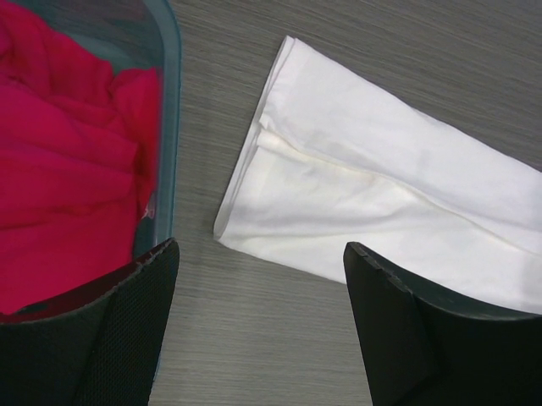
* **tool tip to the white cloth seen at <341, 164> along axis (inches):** 7.0
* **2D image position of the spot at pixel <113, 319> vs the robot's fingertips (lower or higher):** lower
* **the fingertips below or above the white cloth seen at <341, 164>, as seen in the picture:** below
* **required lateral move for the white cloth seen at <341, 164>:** right
